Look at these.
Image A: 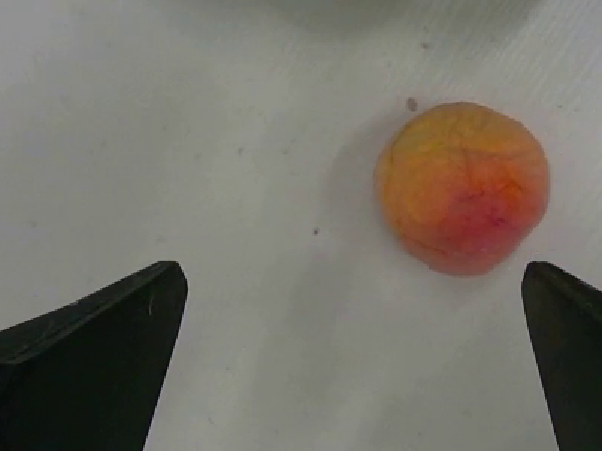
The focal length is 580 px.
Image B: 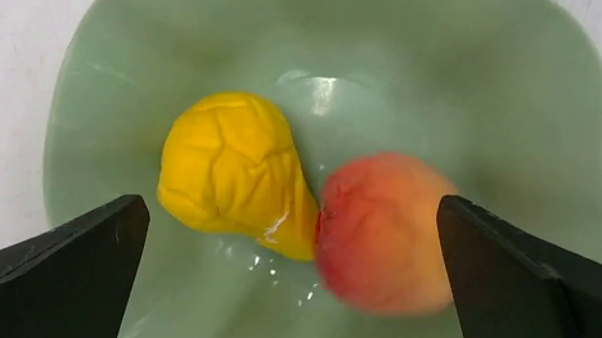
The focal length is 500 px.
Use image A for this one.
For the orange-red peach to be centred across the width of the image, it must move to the left.
